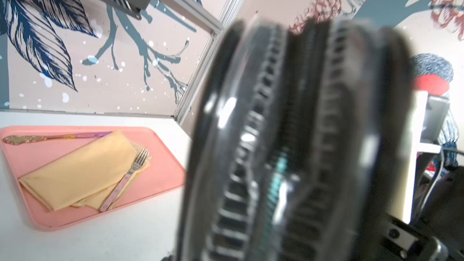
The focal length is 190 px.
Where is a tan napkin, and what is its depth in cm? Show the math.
Location: (81, 175)
Edges: (40, 201), (137, 153)
Apparent span = √((137 - 40)² + (201 - 153)²) = 108 px
Real span ≈ 24.4 cm
Distance from the camera = focal length × real span / apparent span = 190 × 24.4 / 108 = 42.9 cm
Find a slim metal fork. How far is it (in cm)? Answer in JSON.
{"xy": [140, 159], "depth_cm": 56.1}
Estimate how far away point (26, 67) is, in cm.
46.6
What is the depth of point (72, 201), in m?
0.371
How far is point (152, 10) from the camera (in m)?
0.590
